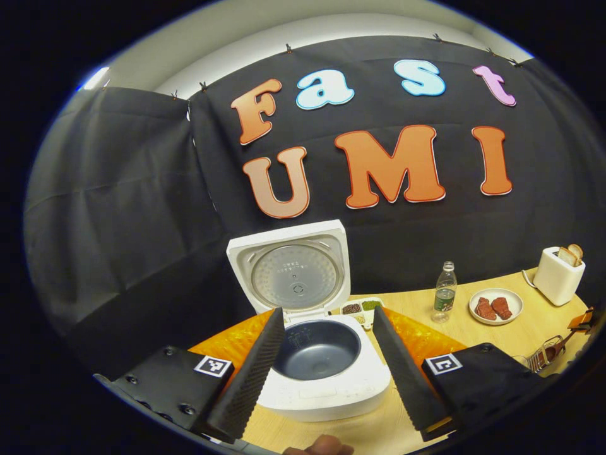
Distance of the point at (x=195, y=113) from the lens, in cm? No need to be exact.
Approx. 92 centimetres.
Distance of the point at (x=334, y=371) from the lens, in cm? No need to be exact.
Approx. 35 centimetres.
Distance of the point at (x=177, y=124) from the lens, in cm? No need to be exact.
Approx. 83 centimetres.
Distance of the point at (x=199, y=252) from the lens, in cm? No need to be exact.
Approx. 81 centimetres.
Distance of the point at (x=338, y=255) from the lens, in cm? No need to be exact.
Approx. 39 centimetres.
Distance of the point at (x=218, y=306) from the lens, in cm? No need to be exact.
Approx. 83 centimetres.
